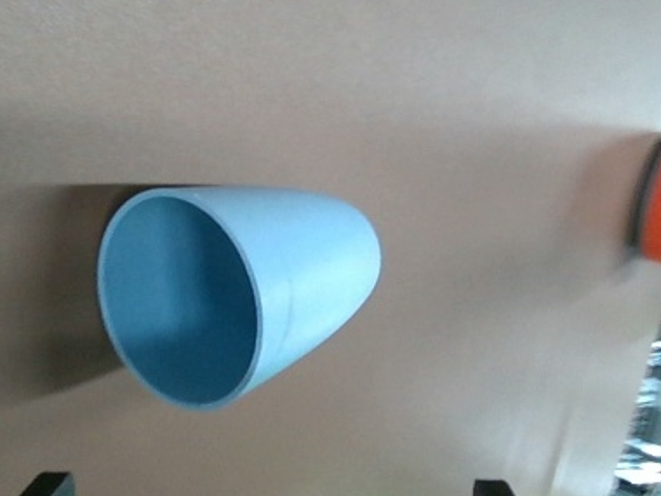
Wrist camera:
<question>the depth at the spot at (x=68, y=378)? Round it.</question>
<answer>10 in.</answer>
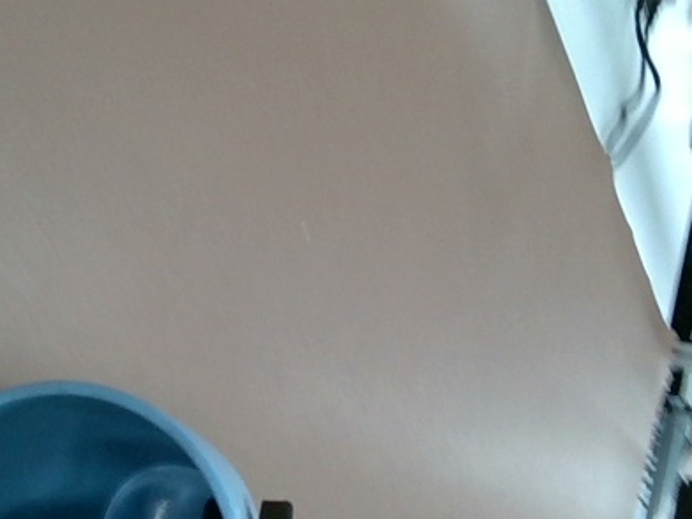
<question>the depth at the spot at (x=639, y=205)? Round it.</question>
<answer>40 in.</answer>
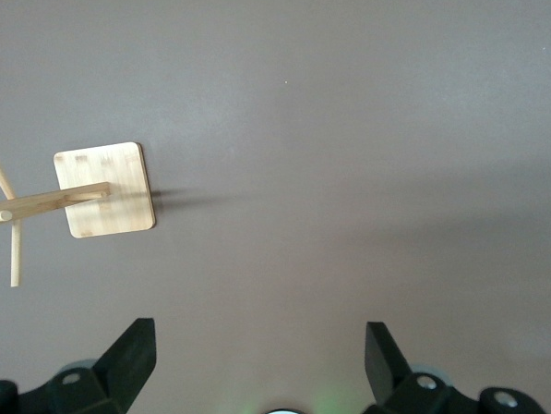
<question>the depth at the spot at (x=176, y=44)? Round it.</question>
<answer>24 in.</answer>
